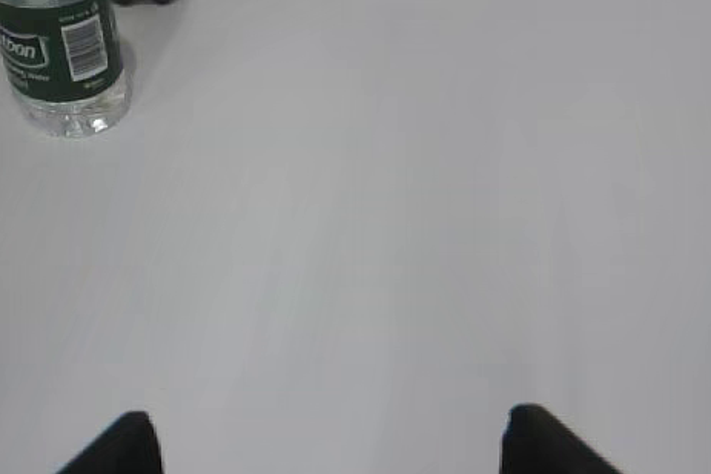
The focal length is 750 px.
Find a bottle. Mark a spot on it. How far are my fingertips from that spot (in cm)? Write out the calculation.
Where the fingertips would meet: at (337, 468), depth: about 12.1 cm
Bottle: at (52, 17), depth: about 33.9 cm
Ahead = object depth - fingertip depth = 33.9 - 12.1 = 21.8 cm
Right of the fingertips: about -12.9 cm
Down from the fingertips: about -15.7 cm
Straight-line distance = sqrt(ahead^2 + right^2 + down^2) = sqrt(21.8^2 + (-12.9)^2 + (-15.7)^2) = 29.8 cm
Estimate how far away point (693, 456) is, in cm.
31.1
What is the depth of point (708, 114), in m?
0.439
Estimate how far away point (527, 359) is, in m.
0.332
